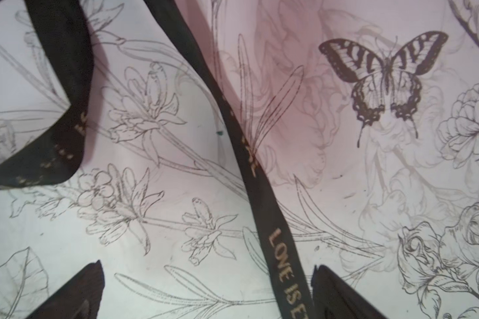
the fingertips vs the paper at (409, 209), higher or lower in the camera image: lower
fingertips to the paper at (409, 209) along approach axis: 61 mm
